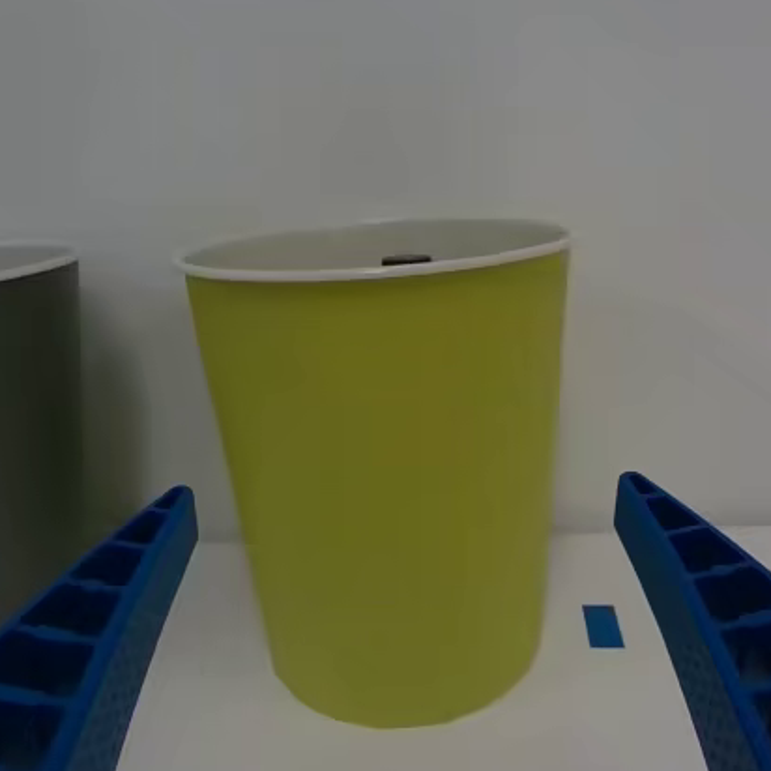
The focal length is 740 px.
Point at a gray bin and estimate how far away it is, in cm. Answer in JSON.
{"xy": [10, 438], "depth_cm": 37.5}
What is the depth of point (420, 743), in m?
0.352
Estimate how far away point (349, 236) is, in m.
0.448
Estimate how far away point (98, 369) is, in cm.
51.9
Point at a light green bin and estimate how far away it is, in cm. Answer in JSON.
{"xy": [395, 474], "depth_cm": 32.6}
